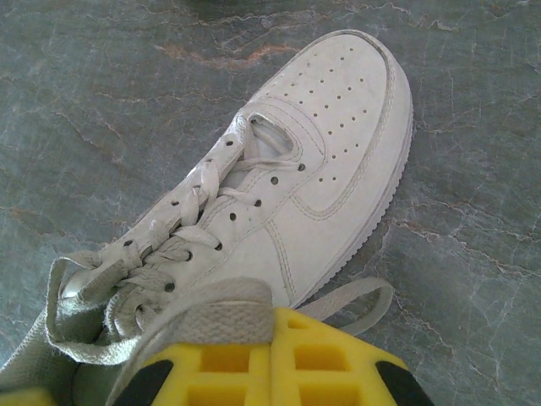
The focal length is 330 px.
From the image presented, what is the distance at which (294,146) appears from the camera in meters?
0.150

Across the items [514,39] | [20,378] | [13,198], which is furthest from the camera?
[13,198]

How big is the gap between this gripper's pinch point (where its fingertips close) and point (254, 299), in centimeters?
1.8

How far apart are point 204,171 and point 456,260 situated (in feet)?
0.478

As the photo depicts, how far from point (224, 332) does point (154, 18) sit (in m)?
0.302

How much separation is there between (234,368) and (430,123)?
7.28 inches

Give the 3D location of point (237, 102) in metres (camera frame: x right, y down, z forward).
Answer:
(-0.027, -0.073, 0.246)

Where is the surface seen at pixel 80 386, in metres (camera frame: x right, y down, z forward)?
(-0.092, 0.089, 0.156)

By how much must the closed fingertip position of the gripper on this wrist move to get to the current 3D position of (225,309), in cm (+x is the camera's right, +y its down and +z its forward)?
(-1.2, -1.0, -1.7)

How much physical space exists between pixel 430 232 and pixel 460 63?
0.347ft

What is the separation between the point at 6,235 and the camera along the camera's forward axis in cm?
30.3

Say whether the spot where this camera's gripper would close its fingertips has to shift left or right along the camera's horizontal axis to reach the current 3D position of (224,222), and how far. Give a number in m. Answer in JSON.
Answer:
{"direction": "left", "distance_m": 0.022}

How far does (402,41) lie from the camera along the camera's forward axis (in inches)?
8.43

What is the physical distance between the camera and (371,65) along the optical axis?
0.165 metres

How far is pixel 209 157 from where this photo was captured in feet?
0.523

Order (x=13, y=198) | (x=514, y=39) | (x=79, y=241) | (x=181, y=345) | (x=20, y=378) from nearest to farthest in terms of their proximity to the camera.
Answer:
(x=181, y=345)
(x=20, y=378)
(x=514, y=39)
(x=79, y=241)
(x=13, y=198)

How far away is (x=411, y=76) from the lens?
0.208 metres

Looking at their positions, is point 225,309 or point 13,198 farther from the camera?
point 13,198

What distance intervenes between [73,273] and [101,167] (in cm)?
17.0

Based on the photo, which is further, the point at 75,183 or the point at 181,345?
the point at 75,183

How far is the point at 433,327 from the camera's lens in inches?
7.16

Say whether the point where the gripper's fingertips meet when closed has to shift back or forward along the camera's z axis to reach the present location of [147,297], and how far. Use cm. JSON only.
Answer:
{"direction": "forward", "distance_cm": 3.3}

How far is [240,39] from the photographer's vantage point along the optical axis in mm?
255

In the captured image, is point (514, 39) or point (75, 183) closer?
point (514, 39)

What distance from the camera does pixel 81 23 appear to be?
31.8 cm

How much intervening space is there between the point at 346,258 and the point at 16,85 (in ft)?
1.213

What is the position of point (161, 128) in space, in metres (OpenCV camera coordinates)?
(-0.091, -0.058, 0.265)
